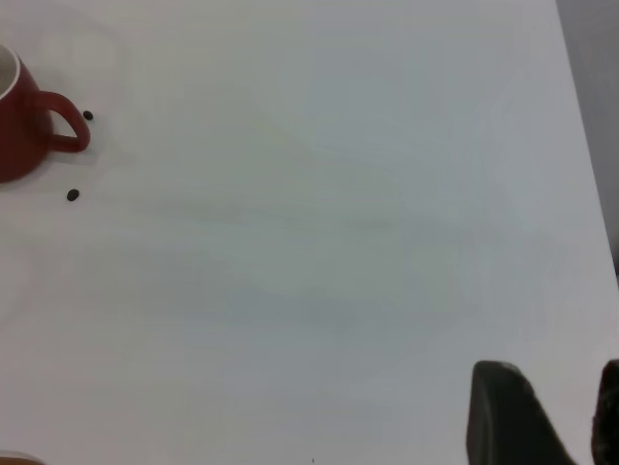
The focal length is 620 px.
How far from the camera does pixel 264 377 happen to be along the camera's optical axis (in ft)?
1.538

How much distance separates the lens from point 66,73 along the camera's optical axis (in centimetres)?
59.0

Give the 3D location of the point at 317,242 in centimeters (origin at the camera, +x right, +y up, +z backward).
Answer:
(0.7, -0.9, -53.1)

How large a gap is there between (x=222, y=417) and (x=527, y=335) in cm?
25.0

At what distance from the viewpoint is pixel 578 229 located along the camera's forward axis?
1.854ft

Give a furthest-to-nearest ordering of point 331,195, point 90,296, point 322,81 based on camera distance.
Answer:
point 322,81 → point 331,195 → point 90,296

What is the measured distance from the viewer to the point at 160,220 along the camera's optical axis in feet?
1.726

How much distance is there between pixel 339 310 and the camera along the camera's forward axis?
1.648 ft

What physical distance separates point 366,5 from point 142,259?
1.223 ft

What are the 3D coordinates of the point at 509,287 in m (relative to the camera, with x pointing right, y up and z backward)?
(0.168, -0.046, -0.529)

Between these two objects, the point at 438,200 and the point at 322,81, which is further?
the point at 322,81

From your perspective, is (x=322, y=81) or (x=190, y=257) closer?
(x=190, y=257)

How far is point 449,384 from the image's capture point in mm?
481

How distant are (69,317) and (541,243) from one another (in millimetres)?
396

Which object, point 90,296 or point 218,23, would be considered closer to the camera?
point 90,296

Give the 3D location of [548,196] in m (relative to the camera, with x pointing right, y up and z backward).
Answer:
(0.219, 0.033, -0.579)

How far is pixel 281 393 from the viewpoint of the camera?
0.464 meters

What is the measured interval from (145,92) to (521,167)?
1.181ft

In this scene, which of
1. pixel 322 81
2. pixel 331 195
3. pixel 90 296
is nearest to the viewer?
pixel 90 296

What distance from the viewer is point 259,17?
0.654 m

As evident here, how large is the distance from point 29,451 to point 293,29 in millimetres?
456

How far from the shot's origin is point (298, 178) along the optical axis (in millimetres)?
561

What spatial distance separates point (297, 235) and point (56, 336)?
20.3cm
